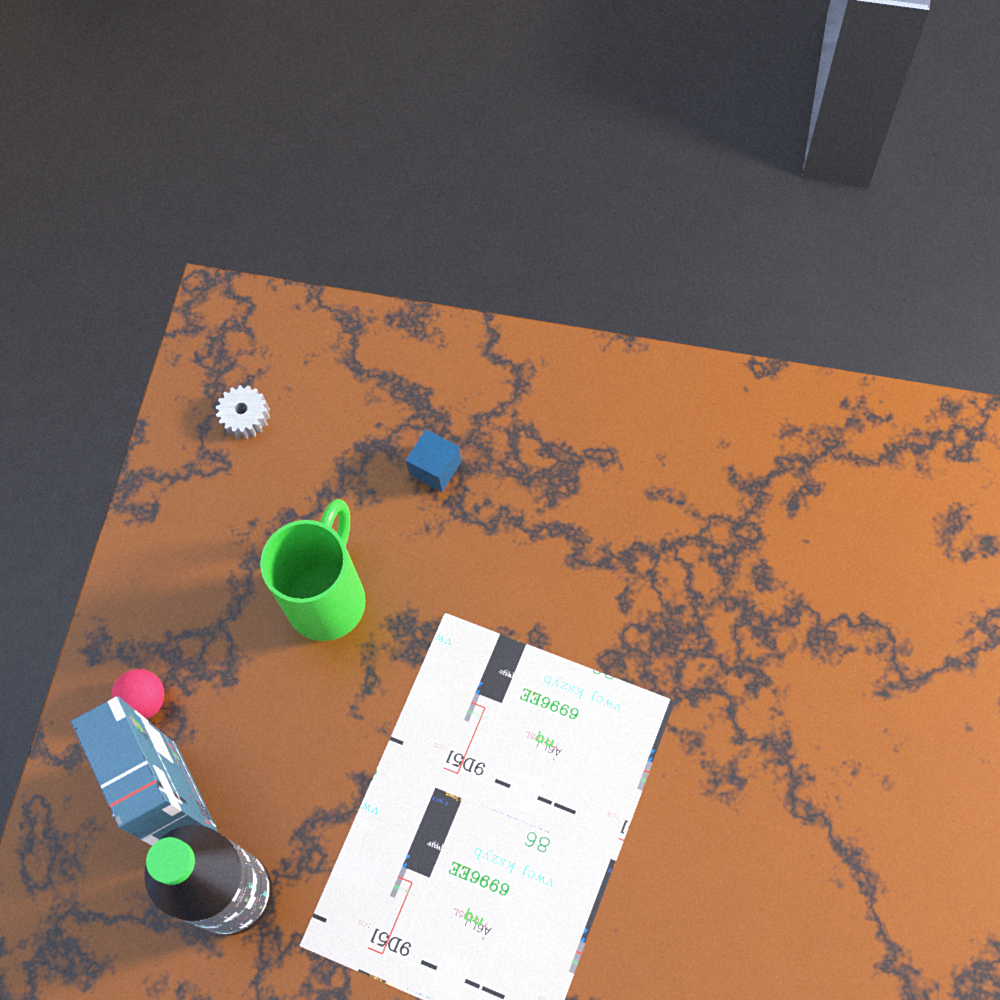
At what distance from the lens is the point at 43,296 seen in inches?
94.73

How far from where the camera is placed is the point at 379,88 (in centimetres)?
252.7

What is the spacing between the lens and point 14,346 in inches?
93.49

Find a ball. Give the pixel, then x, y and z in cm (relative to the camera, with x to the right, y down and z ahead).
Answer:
(140, 691), at (-29.6, 15.8, 120.3)

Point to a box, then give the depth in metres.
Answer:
[139,772], 1.045 metres

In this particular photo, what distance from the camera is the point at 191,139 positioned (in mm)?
2506

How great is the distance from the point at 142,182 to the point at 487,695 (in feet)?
5.090

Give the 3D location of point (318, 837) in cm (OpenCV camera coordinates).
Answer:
(-14.8, 27.6, 119.4)

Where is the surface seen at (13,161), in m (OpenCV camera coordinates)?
(-0.835, -0.581, 2.505)

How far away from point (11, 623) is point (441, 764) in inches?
47.53

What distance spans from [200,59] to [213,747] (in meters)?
1.686

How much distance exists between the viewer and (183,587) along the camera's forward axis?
1.278 metres

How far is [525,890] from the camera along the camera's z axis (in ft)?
3.844

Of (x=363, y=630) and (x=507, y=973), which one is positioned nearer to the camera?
(x=507, y=973)

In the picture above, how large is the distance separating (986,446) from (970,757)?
0.280 meters

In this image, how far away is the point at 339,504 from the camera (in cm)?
120.5

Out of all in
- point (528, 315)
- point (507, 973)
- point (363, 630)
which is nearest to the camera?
point (507, 973)

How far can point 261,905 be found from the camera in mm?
1149
